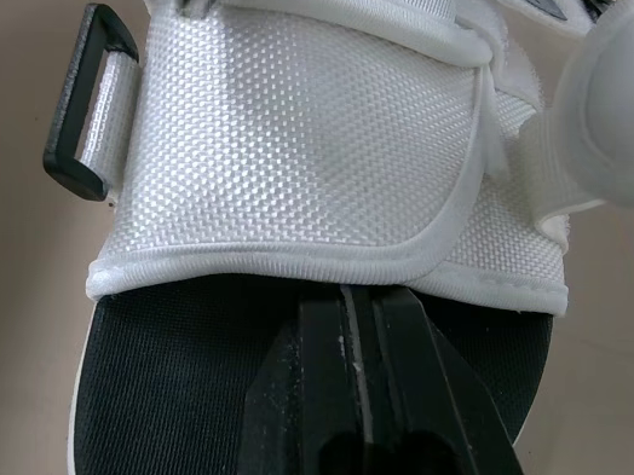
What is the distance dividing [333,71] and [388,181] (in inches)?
0.91

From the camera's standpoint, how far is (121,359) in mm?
82

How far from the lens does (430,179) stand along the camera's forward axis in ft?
0.294

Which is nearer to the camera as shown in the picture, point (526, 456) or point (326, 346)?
point (326, 346)

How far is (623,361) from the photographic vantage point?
0.121 metres

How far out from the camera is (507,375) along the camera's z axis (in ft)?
0.336

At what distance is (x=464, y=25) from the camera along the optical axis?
10.7cm

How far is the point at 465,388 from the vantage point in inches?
2.42

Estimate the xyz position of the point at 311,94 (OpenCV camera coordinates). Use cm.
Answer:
(-0.1, -2.5, 8.4)

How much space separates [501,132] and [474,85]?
0.040ft

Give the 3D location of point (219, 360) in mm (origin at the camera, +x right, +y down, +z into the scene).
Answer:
(-18, 23, 89)

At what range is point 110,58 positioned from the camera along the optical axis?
8.2 centimetres

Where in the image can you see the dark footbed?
[173, 435]

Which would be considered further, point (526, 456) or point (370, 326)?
point (526, 456)

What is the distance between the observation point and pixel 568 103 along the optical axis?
87mm

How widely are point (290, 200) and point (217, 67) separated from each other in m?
0.028

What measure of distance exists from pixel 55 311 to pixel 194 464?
5.7 centimetres
